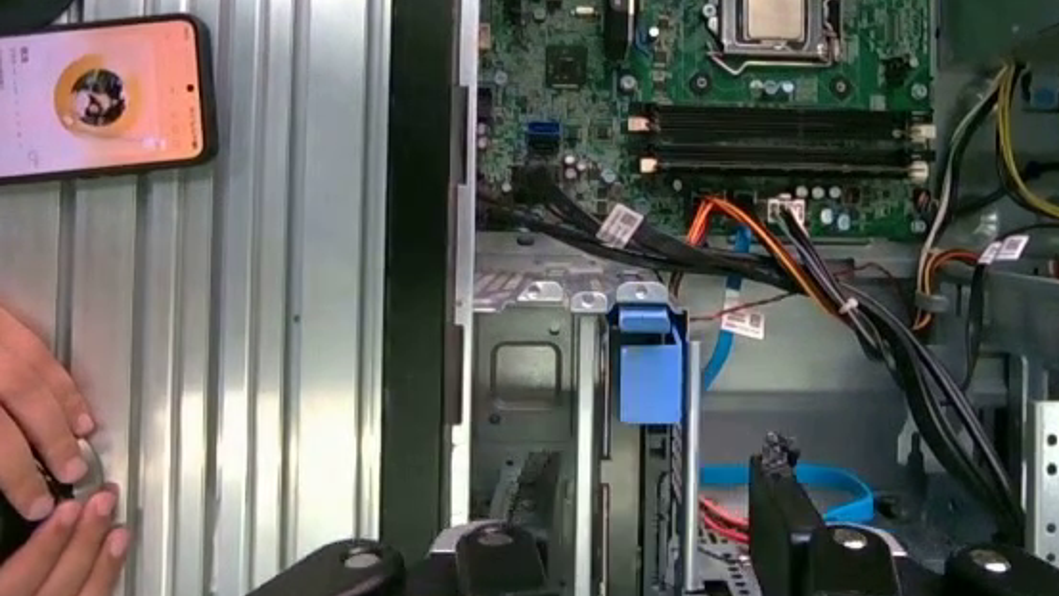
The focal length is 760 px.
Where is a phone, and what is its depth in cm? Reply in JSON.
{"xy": [100, 98], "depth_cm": 38.8}
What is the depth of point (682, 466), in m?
0.265
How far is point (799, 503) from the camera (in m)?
0.126
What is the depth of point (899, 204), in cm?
40.6
